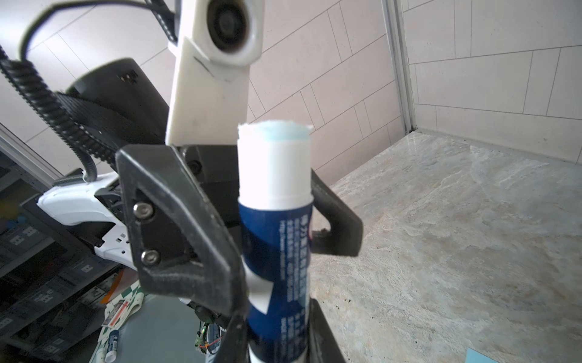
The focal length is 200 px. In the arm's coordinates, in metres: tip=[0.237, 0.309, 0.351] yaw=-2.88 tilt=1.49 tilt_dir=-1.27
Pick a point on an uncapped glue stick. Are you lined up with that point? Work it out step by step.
Uncapped glue stick: at (275, 239)
Going straight down, the gripper lands at: (278, 312)
Offset right in the image ~ 0.022 m
Offset up in the image ~ -0.008 m, after correcting for the viewing angle (in raw pixels, the point is above the landing spot)
Image right, in the arm's axes = (cos(yaw), sin(yaw)) = (cos(-2.88), sin(-2.88)) = (-0.966, -0.259)
Image up, in the arm's axes = (-sin(yaw), cos(yaw)) = (0.259, -0.966)
Move = offset right * image right + offset up * image up = 0.022 * (-0.966, -0.259) + (-0.008) * (0.259, -0.966) = (-0.023, 0.002) m
Goal = tip + move = (0.237, 0.309) + (-0.023, 0.002) = (0.214, 0.311) m
Length of the move = sqrt((-0.023)**2 + 0.002**2) = 0.023 m
Lined up (within 0.02 m)? 0.023 >= 0.02, so no
